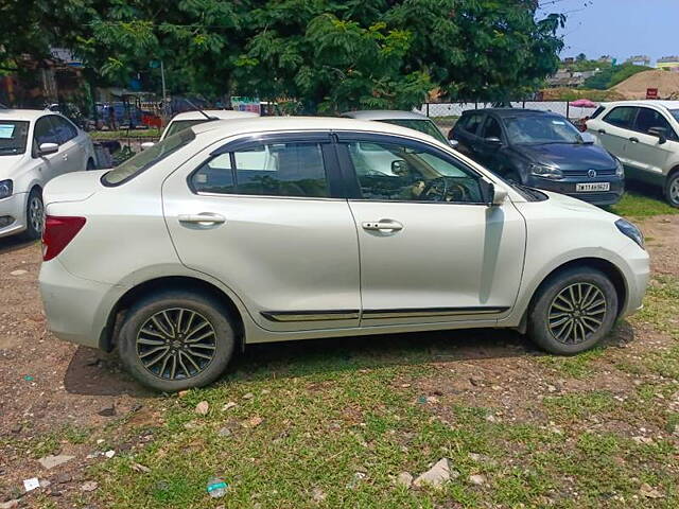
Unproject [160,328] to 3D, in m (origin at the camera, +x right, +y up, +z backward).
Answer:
(-1.06, -0.44, -3.28)

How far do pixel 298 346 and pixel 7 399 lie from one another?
187cm

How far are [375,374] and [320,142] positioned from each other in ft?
5.06

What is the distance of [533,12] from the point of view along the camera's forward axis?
35.6 ft

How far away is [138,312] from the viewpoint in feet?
10.6

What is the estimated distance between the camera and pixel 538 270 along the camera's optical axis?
3.67 metres

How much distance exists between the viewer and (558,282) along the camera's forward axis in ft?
12.3

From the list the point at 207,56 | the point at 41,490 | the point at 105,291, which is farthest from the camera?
the point at 207,56

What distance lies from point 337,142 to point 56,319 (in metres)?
1.97

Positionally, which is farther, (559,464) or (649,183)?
(649,183)

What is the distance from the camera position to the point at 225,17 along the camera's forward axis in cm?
873

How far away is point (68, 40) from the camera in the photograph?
32.2 feet

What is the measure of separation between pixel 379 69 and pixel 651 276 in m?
5.20

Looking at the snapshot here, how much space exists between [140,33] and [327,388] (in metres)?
7.22

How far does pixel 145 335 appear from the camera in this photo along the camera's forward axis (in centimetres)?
328

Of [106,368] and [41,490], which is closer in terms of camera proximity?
[41,490]

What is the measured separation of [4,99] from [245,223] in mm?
16520

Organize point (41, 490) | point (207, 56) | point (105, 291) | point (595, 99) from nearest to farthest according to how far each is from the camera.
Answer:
1. point (41, 490)
2. point (105, 291)
3. point (207, 56)
4. point (595, 99)

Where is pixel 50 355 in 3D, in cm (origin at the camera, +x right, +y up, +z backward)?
(-205, -72, -393)

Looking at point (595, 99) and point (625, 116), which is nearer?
point (625, 116)

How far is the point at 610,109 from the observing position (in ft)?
36.2

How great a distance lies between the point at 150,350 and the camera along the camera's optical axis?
3309 mm

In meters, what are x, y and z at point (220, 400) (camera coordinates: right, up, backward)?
(-0.72, -0.88, -3.37)
